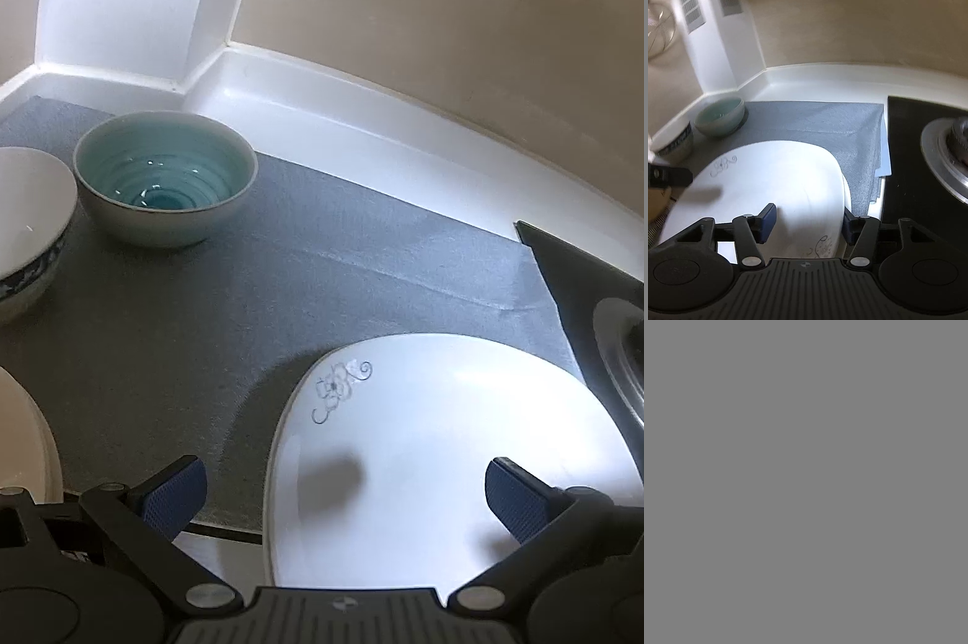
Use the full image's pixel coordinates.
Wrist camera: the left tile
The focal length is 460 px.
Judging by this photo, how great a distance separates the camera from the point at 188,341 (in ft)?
0.802

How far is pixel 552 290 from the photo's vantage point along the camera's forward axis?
1.297 ft

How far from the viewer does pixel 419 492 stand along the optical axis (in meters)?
0.220

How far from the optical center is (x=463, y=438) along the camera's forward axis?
242 mm

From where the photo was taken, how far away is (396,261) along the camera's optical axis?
0.340 meters

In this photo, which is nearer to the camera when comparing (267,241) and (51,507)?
(51,507)

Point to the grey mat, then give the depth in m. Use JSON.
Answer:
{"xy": [250, 321], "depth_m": 0.266}

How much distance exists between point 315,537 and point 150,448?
0.086m

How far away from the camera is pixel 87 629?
0.154 ft

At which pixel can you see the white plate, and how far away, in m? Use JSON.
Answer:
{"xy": [449, 451], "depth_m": 0.237}

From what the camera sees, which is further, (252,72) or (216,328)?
(252,72)

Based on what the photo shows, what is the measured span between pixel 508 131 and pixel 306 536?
48.5 centimetres

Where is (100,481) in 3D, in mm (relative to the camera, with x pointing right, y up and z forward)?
(-101, -70, 183)

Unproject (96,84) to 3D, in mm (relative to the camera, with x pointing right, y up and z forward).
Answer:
(-192, 203, 322)

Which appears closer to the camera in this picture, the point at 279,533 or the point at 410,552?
the point at 279,533

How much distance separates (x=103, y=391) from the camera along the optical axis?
0.691 ft

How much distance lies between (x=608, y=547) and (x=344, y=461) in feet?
0.488

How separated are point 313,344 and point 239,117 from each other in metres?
0.272

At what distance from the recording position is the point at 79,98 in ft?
1.076

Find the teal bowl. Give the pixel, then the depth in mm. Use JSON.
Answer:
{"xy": [166, 184], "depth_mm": 313}
